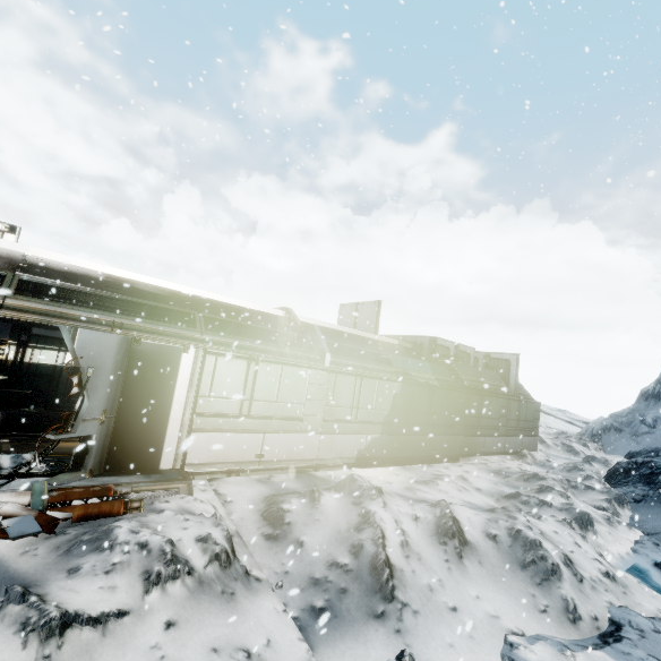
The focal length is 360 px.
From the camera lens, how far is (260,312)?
12.3 m

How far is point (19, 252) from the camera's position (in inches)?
340

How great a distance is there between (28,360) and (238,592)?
12505 mm

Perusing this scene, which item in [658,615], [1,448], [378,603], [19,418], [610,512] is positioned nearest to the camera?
[378,603]

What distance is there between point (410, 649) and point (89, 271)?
10.3m

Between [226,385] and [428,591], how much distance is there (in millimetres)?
5717

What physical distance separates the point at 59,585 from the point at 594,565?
31.8 ft

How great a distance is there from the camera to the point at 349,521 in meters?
7.15

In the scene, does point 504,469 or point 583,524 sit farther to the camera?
point 504,469

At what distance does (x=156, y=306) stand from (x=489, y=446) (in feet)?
47.3

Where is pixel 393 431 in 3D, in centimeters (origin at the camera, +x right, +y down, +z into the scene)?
(212, 342, 1213)

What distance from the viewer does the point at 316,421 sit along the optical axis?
1022 cm

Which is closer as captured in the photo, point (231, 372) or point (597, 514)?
point (231, 372)

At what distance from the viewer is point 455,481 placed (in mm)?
11871

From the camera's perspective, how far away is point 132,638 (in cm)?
393

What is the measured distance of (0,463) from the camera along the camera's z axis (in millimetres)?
6777

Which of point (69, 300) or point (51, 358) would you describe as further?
point (51, 358)

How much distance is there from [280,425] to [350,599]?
4609 millimetres

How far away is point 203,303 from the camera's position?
1088 cm

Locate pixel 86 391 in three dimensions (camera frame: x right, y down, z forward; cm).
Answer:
(-439, 110, 666)

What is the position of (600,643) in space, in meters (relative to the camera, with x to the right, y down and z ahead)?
(4.33, 5.02, 5.72)

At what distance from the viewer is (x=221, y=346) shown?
352 inches

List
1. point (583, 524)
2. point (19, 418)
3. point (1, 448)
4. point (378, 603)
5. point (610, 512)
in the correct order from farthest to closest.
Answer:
point (610, 512) → point (19, 418) → point (583, 524) → point (1, 448) → point (378, 603)
